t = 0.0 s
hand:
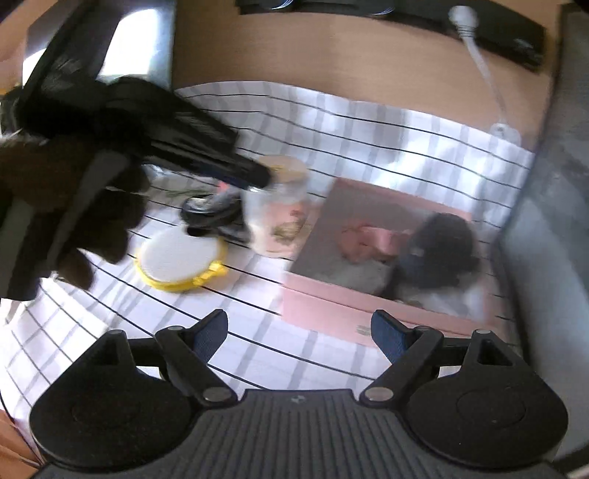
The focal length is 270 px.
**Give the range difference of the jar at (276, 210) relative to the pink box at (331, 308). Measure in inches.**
2.3 in.

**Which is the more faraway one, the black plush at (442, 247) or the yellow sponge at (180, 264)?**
the yellow sponge

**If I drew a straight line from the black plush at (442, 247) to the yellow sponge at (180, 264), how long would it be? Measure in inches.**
It's about 10.5 in.

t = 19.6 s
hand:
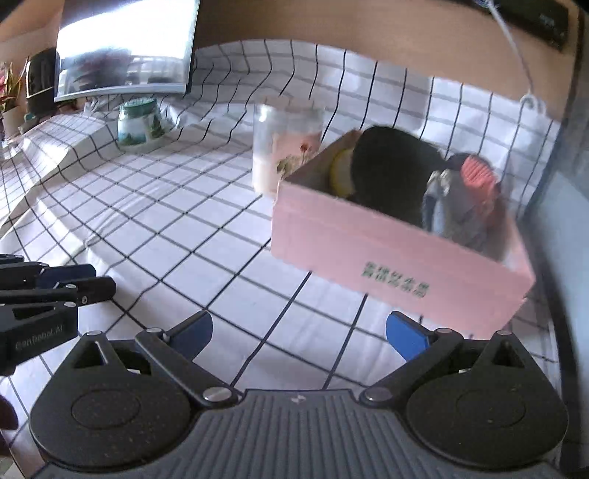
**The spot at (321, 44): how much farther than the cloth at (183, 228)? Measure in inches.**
The gap is 4.4 in.

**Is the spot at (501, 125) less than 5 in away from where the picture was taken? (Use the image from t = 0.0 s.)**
no

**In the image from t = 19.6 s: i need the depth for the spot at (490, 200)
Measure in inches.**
About 8.0 in from the camera.

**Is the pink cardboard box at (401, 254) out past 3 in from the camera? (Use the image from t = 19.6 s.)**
yes

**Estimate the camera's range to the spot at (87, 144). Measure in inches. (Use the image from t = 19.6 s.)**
13.1 in or so.

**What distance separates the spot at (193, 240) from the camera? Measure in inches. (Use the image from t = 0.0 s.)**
The spot at (193, 240) sits about 12.1 in away.

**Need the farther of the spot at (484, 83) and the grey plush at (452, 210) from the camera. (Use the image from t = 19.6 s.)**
Farther: the spot at (484, 83)

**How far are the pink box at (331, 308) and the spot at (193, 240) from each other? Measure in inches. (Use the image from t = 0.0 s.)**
roughly 7.2 in

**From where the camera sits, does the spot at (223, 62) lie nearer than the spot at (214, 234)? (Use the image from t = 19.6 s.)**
no

